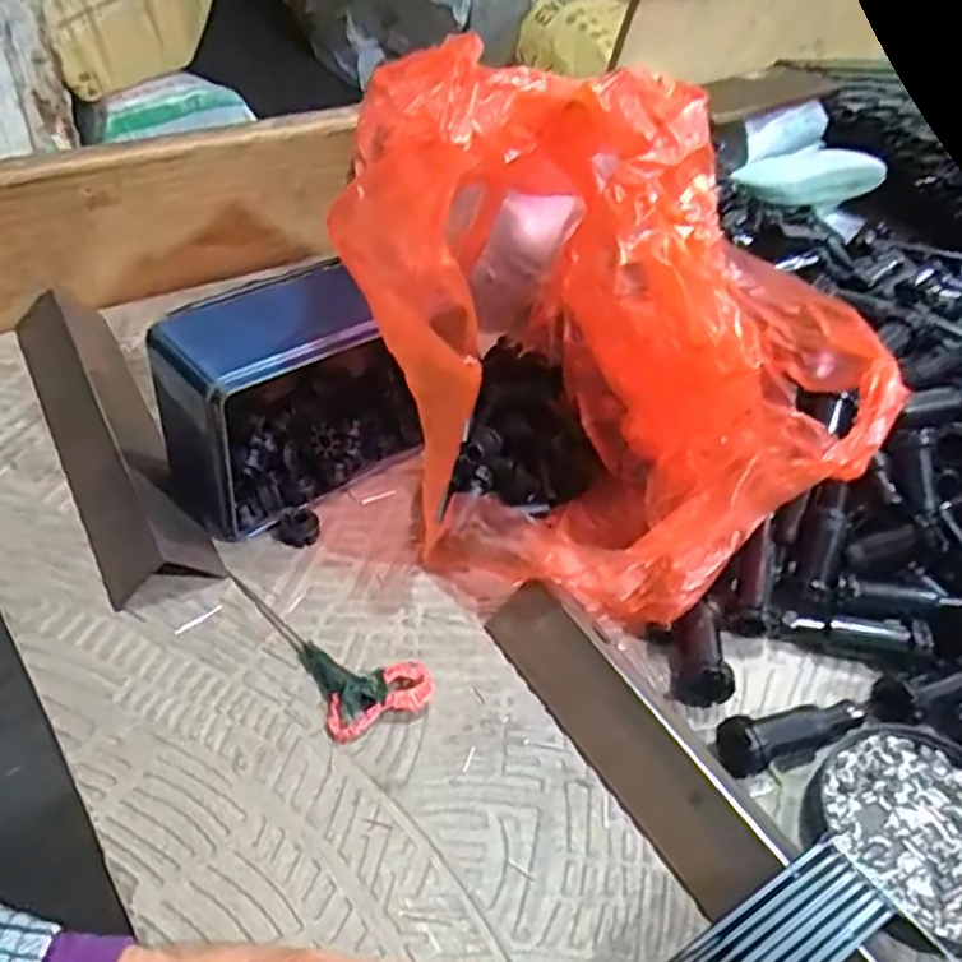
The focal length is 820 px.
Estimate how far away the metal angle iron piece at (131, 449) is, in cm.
43.1
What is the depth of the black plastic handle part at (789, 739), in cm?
34.9
